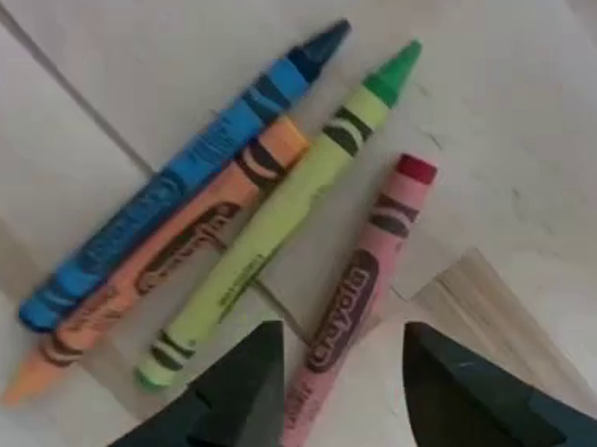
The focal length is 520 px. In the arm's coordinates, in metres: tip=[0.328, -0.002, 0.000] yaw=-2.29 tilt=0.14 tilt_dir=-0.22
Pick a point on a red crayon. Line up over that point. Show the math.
Red crayon: pixel (349, 307)
Where the gripper would land: (356, 335)
Gap right in the image ≈ -0.002 m
Gap up in the image ≈ 0.006 m
Image right, in the arm's axes = (cos(yaw), sin(yaw)) = (cos(-2.29), sin(-2.29)) = (-0.659, -0.752)
Image up, in the arm's axes = (-sin(yaw), cos(yaw)) = (0.752, -0.659)
Move = gap right × image right + gap up × image up = -0.002 × (-0.659, -0.752) + 0.006 × (0.752, -0.659) = (0.006, -0.002) m
Goal = tip + move = (0.328, -0.002) + (0.006, -0.002) = (0.334, -0.004) m
Length of the move = √(0.006² + (-0.002)²) = 0.006 m
Lined up already (within 0.02 m)? 0.006 < 0.02, so yes
